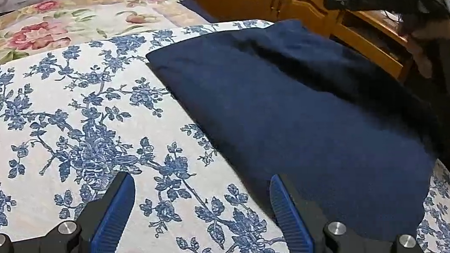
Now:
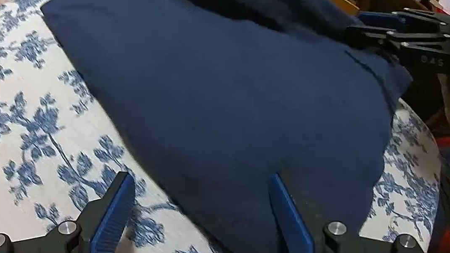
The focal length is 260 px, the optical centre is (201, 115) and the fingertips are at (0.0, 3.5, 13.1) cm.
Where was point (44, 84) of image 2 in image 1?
[168, 133]
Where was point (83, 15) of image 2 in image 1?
[190, 70]
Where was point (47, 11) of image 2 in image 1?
[154, 61]
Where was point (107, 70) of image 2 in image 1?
[226, 126]
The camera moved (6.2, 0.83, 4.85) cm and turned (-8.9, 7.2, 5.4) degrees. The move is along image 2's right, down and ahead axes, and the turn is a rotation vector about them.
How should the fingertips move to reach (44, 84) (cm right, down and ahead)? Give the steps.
Same point in image 1: (168, 133)
Lens distortion: too large to triangulate
Estimated depth ≈ 17.0 cm
Right of the camera ≈ -11.9 cm
Down from the camera ≈ -2.3 cm
From the fingertips = (right, down, depth) - fingertips = (-11.9, -2.3, 17.0) - (0.0, 3.5, 13.1) = (-11.9, -5.8, 3.9) cm
Would the fingertips close on that exact spot? no
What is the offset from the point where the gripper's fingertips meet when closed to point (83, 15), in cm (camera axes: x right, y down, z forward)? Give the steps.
Same point in image 1: (190, 70)
Lens distortion: too large to triangulate
Estimated depth ≈ 21.6 cm
Right of the camera ≈ -11.2 cm
Down from the camera ≈ -9.5 cm
From the fingertips = (right, down, depth) - fingertips = (-11.2, -9.5, 21.6) - (0.0, 3.5, 13.1) = (-11.2, -13.0, 8.5) cm
Would the fingertips close on that exact spot? no
